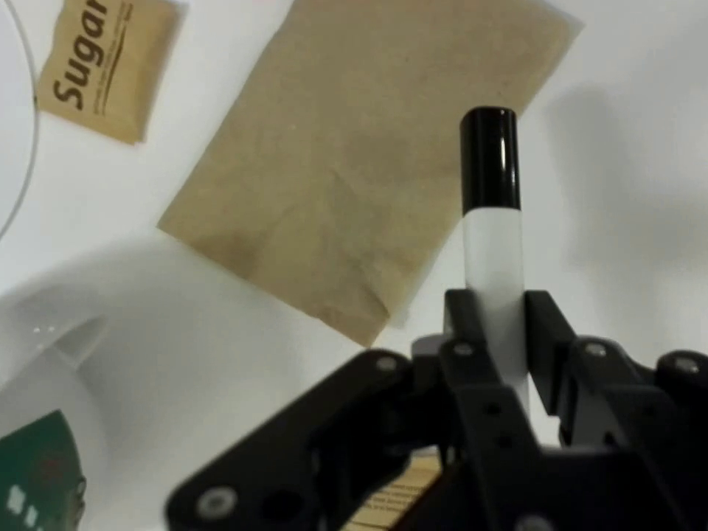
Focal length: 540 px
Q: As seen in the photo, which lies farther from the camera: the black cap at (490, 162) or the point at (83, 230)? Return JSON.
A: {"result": "point at (83, 230)"}
